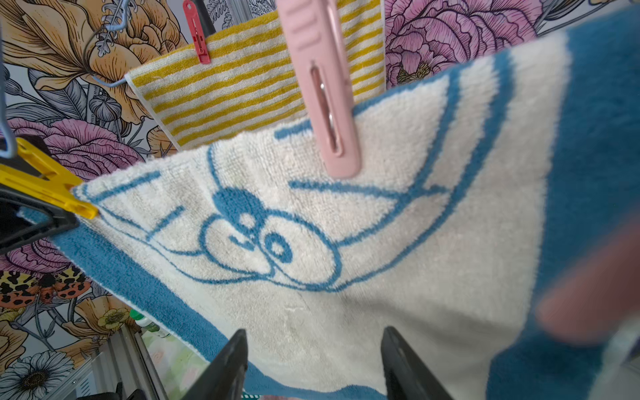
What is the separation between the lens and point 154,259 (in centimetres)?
16.4

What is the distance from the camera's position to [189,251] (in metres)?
0.144

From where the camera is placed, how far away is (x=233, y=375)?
0.075m

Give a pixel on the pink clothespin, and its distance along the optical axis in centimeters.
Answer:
(320, 87), 7.0 centimeters

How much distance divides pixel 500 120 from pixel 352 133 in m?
0.043

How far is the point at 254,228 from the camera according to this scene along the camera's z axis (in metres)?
0.119

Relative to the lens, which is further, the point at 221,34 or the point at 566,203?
the point at 221,34

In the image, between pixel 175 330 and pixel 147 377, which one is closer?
pixel 175 330

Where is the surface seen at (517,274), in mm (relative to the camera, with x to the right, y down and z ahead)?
(80, 24, 88)

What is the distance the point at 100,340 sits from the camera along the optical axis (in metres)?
0.584

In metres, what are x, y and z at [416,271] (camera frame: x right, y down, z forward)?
(0.046, 0.026, 0.100)

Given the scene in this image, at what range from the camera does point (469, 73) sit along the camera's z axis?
0.202 feet

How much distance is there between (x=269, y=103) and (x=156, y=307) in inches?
10.61

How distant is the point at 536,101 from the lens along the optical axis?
0.199 feet

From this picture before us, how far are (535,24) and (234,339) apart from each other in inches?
20.52

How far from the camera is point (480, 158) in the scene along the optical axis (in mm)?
71

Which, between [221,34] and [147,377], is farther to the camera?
[147,377]

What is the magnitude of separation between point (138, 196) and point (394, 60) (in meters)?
0.527
